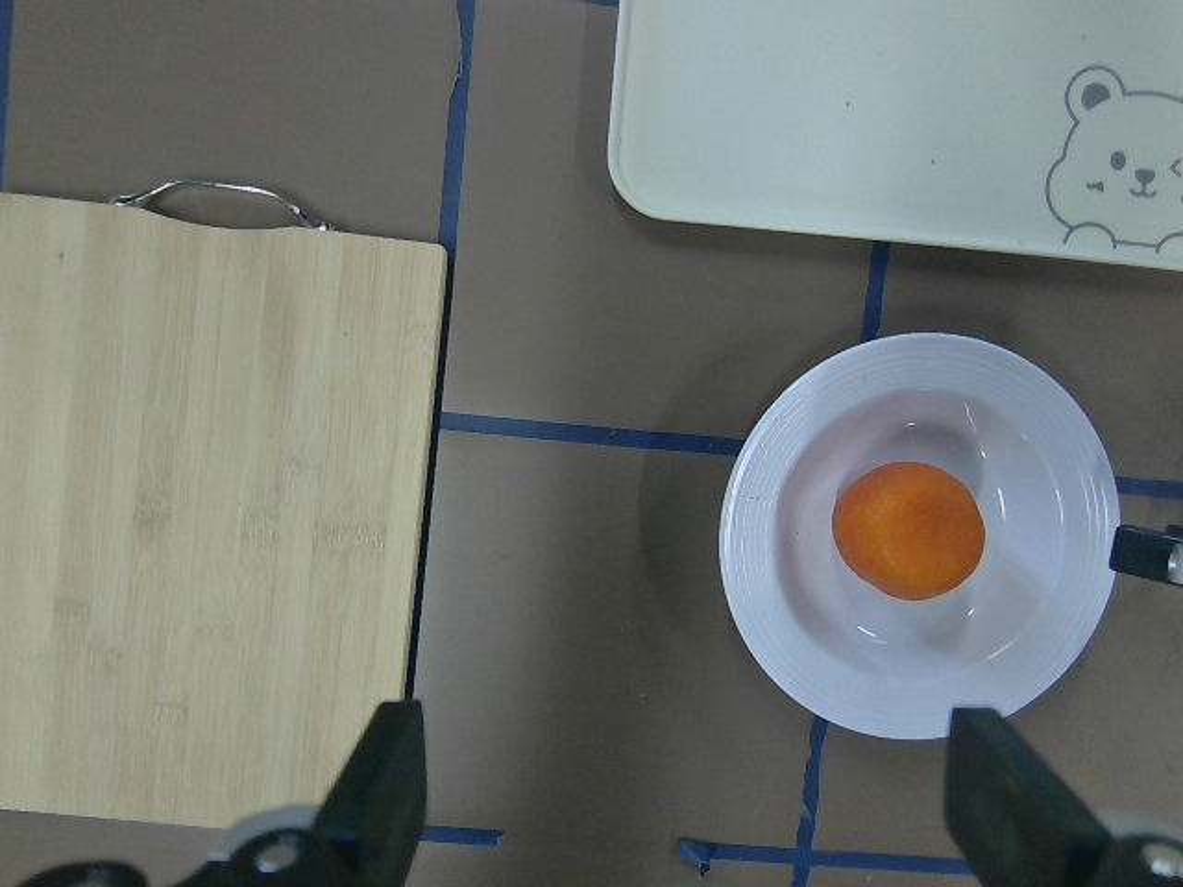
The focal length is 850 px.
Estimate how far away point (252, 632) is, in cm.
47.7
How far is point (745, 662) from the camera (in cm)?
50.8
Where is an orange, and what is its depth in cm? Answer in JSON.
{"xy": [910, 531], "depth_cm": 43.8}
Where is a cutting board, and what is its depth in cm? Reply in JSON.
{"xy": [219, 392], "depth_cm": 46.2}
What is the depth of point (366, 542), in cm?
47.5
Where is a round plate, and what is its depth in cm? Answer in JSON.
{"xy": [877, 664], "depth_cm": 48.5}
